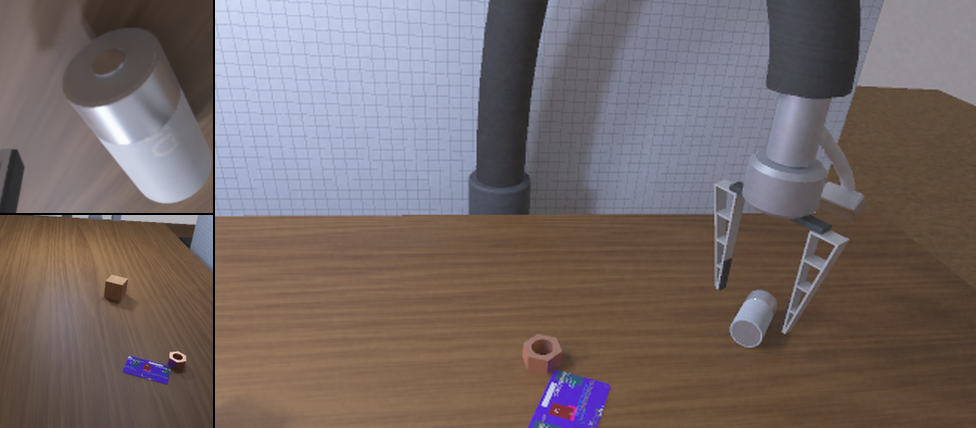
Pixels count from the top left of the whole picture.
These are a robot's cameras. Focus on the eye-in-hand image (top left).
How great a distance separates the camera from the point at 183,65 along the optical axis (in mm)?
148

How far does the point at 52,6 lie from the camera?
131 mm

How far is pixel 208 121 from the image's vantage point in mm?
171

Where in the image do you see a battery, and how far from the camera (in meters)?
(140, 113), 0.120 meters

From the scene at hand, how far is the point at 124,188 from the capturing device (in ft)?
0.692

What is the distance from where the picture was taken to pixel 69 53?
0.477 ft

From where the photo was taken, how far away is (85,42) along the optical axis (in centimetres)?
14.2
